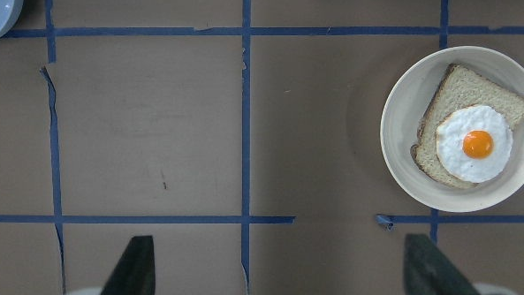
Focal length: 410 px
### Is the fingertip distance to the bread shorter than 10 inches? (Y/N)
N.

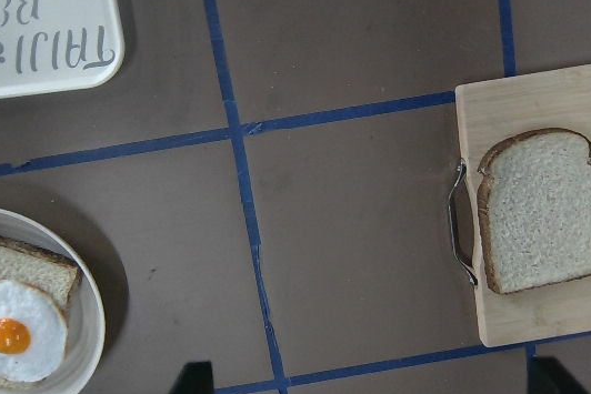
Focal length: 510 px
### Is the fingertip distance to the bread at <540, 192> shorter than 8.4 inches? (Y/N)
N.

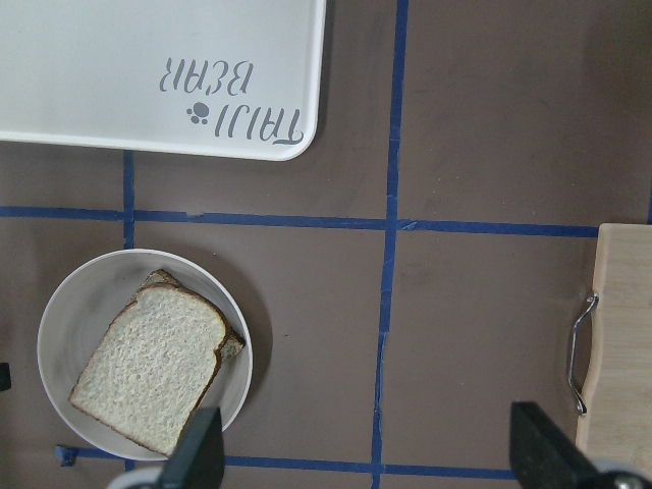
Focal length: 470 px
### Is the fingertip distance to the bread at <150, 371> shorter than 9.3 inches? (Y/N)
N.

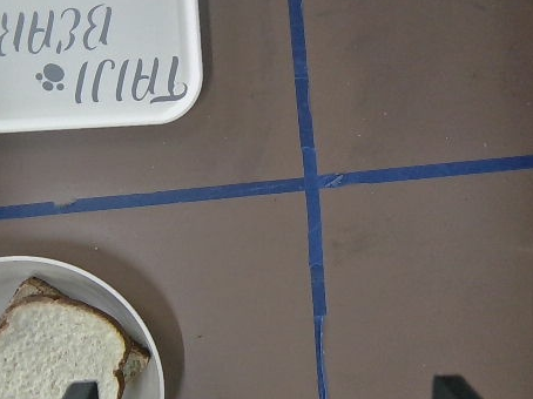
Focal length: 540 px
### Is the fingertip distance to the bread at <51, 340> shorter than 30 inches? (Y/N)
Y.

